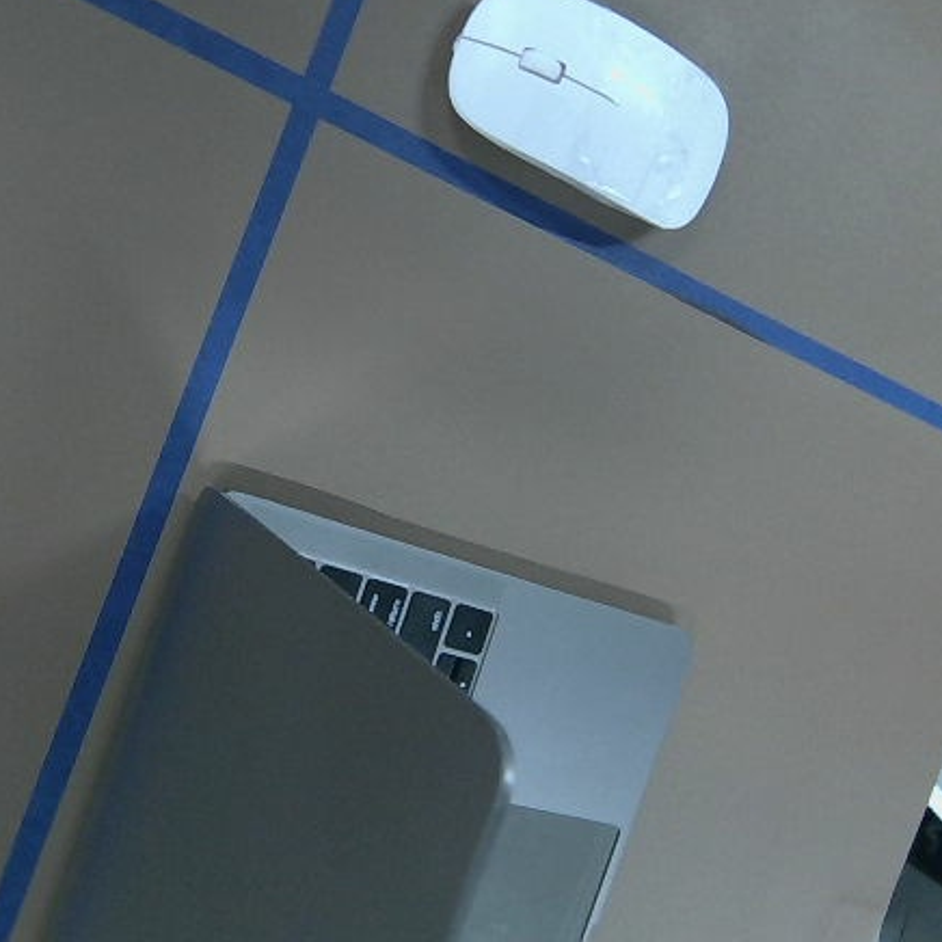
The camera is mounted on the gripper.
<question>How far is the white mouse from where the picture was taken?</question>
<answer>Roughly 33.9 cm.</answer>
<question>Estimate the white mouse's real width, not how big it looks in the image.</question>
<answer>Roughly 5.9 cm.</answer>
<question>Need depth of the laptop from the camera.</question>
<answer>Roughly 19.7 cm.</answer>
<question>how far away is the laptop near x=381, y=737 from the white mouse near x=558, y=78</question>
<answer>Roughly 23.8 cm.</answer>
